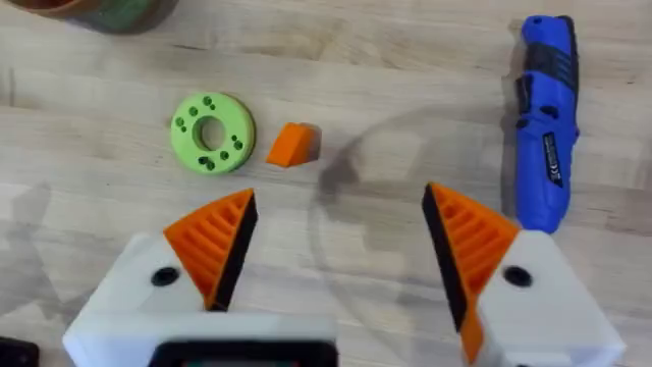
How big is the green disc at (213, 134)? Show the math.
True size ≈ 9.1 cm
Edge pixels: (171, 134), (254, 134)
Apparent size = 254 − 171 = 83 px
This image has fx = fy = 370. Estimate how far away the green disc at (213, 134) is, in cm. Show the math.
Depth = focal length × true size ÷ apparent size = 370 × 9.1 ÷ 83 = 40.6 cm
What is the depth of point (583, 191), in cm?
38.0
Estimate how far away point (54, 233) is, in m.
0.451
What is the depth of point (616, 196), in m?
0.377
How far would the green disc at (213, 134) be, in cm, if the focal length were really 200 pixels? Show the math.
Depth = focal length × true size ÷ apparent size = 200 × 9.1 ÷ 83 = 21.9 cm
